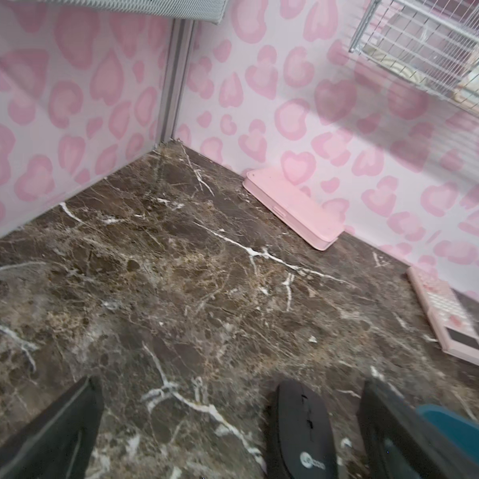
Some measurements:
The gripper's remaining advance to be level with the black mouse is 6 cm.
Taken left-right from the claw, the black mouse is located 6 cm to the right.
